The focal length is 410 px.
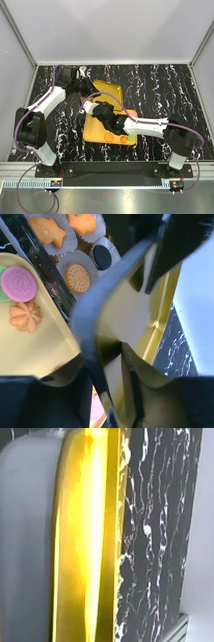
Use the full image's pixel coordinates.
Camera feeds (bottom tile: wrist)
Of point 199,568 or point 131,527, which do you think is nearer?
point 131,527

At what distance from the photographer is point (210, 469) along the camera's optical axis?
76.8 centimetres

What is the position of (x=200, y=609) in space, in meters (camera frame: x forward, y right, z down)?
(0.851, 0.186, 0.152)

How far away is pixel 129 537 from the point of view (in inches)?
22.35

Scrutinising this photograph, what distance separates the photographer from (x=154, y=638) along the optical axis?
2.393 ft

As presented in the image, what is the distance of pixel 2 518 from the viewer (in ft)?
0.282

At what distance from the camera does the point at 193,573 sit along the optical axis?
2.734 ft

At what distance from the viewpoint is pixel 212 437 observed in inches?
29.53

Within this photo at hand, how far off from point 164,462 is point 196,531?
8.85 inches

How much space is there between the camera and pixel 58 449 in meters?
0.091

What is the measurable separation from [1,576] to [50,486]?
0.022 m

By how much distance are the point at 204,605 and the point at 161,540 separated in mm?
243

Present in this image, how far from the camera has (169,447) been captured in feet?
2.051

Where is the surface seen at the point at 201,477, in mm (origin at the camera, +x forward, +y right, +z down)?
(767, 161, -97)

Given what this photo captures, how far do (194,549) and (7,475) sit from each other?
0.755 m

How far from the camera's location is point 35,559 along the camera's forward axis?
85mm

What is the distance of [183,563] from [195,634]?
18.2 centimetres

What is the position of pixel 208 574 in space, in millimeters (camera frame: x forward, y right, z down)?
(822, 191, 79)
